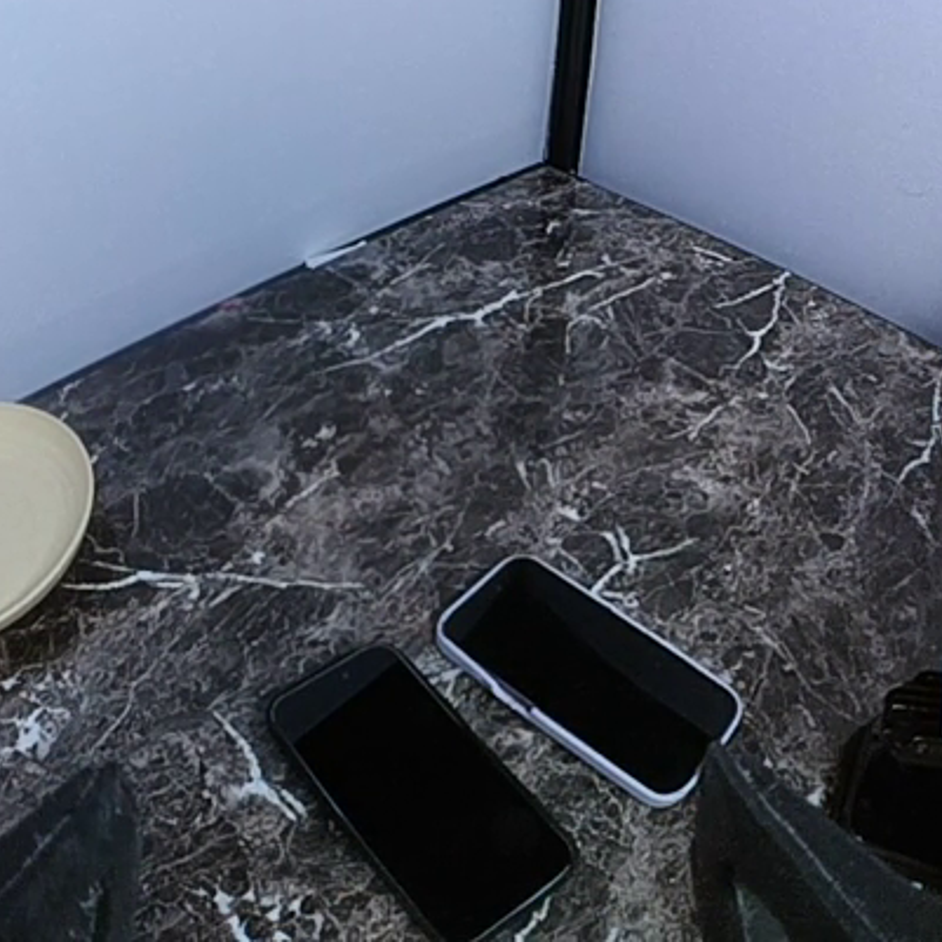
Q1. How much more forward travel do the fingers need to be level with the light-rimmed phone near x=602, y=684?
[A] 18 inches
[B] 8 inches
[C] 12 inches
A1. B

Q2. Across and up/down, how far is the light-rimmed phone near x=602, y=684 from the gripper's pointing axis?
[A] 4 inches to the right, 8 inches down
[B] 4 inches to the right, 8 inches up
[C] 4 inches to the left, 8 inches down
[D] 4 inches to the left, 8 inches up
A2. A

